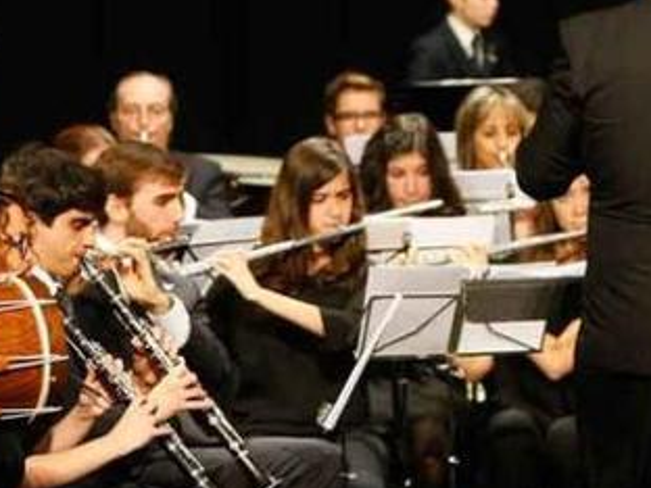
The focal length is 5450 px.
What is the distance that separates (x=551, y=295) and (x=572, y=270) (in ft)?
1.70

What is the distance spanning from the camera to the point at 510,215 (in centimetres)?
1550

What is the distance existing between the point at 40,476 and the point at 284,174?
12.0 feet

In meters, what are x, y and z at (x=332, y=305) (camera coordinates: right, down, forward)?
(0.02, 0.16, 14.41)

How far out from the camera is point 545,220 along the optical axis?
15171 mm

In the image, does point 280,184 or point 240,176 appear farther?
point 240,176

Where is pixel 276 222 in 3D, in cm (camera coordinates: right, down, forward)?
(-13, -6, 1458)

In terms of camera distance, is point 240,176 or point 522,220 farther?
point 240,176

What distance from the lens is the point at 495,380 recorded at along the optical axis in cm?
1505

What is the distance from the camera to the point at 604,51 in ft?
30.2

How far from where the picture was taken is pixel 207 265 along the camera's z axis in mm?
14130

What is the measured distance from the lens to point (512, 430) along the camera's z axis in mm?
14498

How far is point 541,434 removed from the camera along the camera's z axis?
14562 millimetres

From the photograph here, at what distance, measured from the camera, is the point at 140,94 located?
706 inches

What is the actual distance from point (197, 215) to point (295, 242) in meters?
3.28

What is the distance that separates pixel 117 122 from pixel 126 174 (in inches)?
178

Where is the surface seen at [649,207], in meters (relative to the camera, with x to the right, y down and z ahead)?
(0.55, -0.06, 9.23)

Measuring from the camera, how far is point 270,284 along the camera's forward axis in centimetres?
1449

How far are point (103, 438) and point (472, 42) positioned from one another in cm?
1025

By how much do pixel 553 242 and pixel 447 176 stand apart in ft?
2.73
